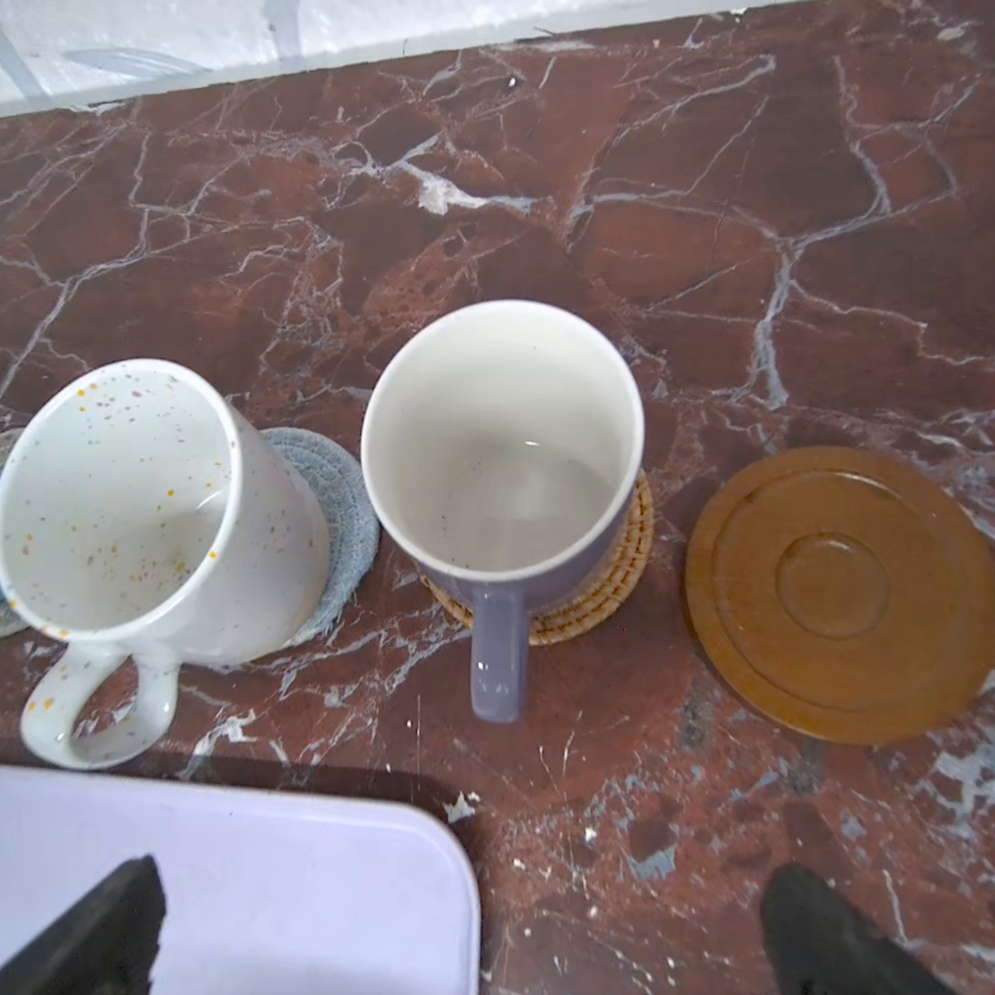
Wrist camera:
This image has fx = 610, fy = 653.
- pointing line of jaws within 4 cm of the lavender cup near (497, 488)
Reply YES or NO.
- YES.
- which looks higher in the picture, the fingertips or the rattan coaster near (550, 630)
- The rattan coaster near (550, 630).
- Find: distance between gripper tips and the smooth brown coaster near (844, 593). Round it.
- Approx. 21 cm.
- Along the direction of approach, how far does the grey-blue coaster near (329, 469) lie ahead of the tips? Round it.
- Approx. 22 cm.
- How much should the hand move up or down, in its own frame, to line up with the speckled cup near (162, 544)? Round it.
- 4 cm down.
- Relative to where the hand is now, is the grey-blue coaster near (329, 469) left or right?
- Left.
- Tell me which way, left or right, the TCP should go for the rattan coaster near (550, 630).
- Right.
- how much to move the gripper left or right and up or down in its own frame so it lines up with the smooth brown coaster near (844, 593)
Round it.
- 15 cm right, then 3 cm down.
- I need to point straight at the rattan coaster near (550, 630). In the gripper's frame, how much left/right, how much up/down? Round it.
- 4 cm right, then 6 cm down.
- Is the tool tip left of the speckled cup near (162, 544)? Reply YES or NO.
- NO.
